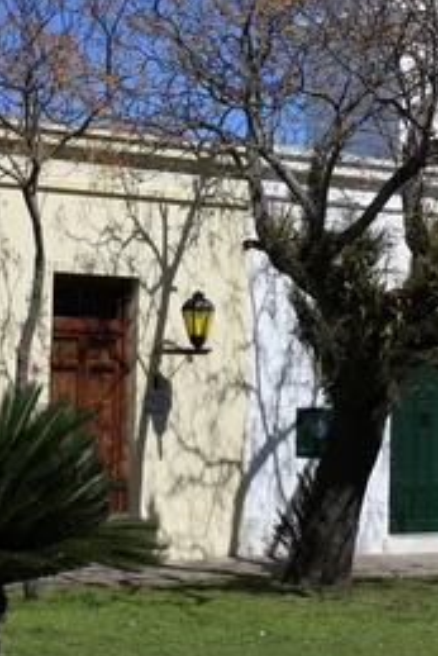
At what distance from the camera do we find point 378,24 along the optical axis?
56.9 ft

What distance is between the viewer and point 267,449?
70.8ft

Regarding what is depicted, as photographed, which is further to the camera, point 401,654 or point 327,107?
point 327,107

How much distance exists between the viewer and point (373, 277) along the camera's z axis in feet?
59.7

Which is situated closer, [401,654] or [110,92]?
[401,654]

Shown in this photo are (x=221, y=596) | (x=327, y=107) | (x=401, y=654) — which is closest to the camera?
(x=401, y=654)

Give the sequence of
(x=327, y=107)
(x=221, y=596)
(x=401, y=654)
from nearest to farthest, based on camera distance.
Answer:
(x=401, y=654), (x=221, y=596), (x=327, y=107)

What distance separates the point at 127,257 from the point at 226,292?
1365mm

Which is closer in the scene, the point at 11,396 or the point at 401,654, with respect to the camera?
the point at 11,396

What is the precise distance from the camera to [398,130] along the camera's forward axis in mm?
20675

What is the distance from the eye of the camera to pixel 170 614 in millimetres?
16466

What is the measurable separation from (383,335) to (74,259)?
3855mm

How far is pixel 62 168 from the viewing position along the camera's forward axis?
64.7 feet

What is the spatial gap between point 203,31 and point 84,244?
280cm

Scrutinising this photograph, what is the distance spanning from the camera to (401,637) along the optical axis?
50.7ft

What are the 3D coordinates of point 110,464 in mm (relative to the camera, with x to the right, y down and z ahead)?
(-1132, 1418, 20573)

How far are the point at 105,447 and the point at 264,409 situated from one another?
1960 mm

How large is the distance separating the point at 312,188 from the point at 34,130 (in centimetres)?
258

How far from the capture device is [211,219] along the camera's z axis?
2111 cm

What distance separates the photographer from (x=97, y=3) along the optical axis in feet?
61.6

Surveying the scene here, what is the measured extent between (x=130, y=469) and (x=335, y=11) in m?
5.39

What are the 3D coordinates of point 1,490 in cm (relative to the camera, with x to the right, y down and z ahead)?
(-109, 81, 995)

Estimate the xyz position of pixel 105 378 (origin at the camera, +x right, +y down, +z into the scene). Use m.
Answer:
(-1.19, 0.53, 20.65)
